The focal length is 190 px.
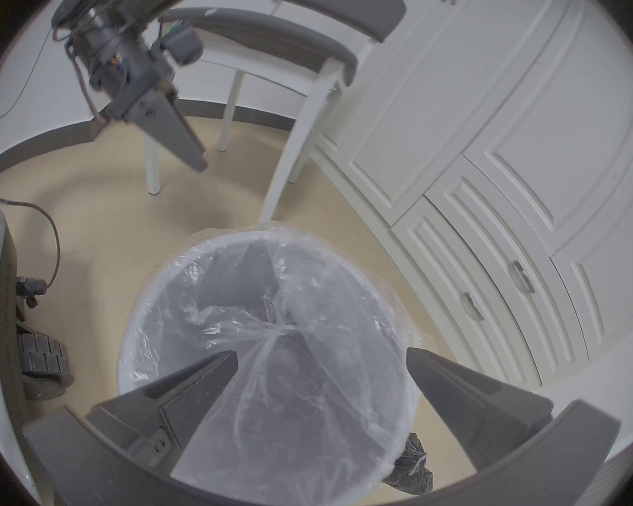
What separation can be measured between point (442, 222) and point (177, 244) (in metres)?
0.752

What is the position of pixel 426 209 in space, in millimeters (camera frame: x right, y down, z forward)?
(375, -150, 569)

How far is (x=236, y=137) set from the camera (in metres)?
0.794

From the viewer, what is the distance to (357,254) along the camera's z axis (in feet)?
2.102

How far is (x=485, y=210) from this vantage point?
0.418 metres

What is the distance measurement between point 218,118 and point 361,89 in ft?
2.626

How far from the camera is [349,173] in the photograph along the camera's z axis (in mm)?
802

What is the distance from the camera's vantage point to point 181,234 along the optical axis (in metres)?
0.381

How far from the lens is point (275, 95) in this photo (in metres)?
0.919

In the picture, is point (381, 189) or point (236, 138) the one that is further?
point (236, 138)

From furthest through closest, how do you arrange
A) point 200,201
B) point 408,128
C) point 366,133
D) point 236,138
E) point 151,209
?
point 236,138 > point 366,133 > point 408,128 > point 200,201 > point 151,209

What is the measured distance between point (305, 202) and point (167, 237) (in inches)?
18.65

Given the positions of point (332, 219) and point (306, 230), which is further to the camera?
point (332, 219)

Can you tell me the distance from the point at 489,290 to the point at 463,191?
31.4cm

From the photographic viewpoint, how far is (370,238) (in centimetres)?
75.0

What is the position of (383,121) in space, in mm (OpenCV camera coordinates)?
(262, -522, 624)

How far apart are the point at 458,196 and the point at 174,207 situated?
817mm

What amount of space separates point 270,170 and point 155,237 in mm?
518

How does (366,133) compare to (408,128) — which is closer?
(408,128)

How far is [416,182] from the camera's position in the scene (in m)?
0.580

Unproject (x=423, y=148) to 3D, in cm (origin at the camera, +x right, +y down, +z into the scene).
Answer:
(36.3, -36.0, 53.5)

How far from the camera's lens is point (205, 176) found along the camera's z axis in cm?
53.6

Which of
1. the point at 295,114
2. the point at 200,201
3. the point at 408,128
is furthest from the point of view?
the point at 295,114
